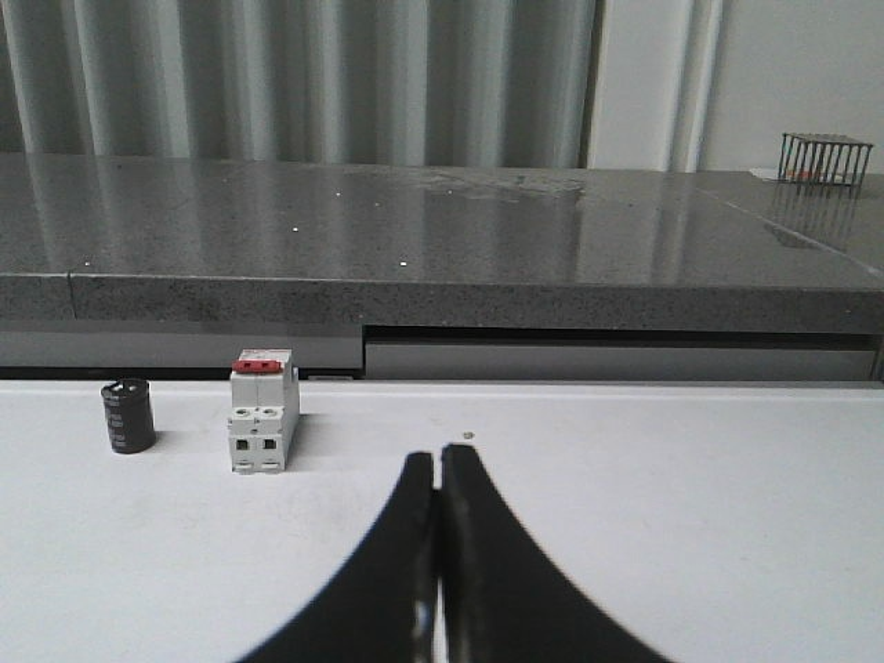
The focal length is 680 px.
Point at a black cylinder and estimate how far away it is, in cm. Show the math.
Location: (126, 416)
Opposite edges: (123, 378), (134, 453)
Span in pixels = √((134 - 123)² + (453 - 378)²) = 76 px
Real span ≈ 5.3 cm
Distance from the camera = focal length · real span / span in pixels = 680 · 5.3 / 76 = 47.4 cm
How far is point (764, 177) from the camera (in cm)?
106.9
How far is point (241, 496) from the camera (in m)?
0.441
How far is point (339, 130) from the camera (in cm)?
108.1
